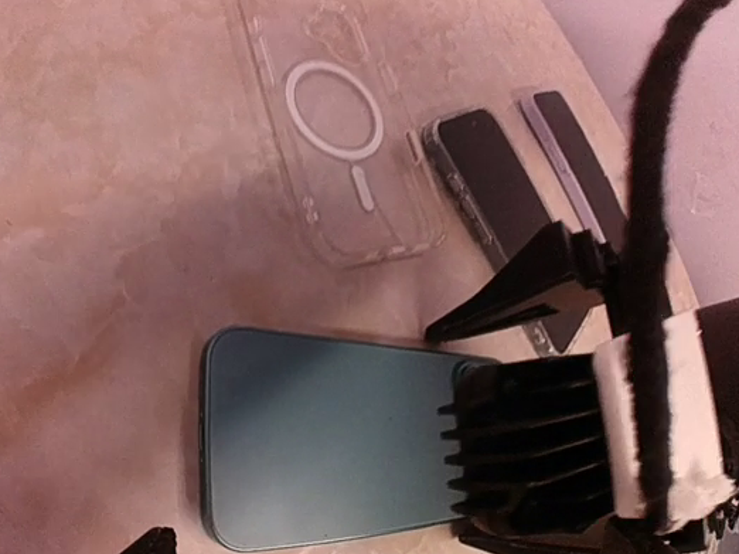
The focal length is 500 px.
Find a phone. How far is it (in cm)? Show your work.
Pixel: (324, 449)
Endpoints: (326, 541), (350, 341)
Size in the image = sqrt((350 - 326)^2 + (541 - 341)^2) = 201 px
Real size: about 7.3 cm
Depth = focal length * real size / size in the image = 500 * 7.3 / 201 = 18.2 cm
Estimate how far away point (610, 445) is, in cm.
8.2
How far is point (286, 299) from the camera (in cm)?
17.8
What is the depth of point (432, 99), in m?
0.275
